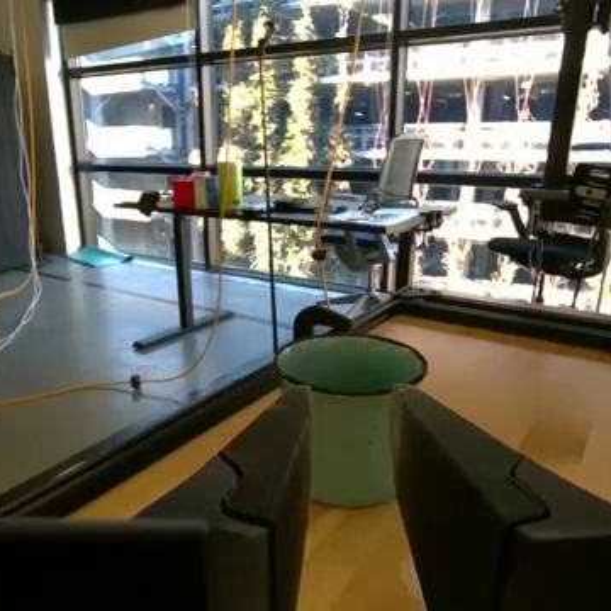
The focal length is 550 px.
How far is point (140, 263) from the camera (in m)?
4.849
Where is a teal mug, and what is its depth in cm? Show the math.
Position in the image: (348, 365)
Edges: (352, 335), (352, 506)
Apparent span = 506 − 335 = 171 px
Real span ≈ 13.3 cm
Depth = focal length × real span / apparent span = 550 × 13.3 / 171 = 42.8 cm
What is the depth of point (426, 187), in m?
3.230
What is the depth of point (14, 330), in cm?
331.4
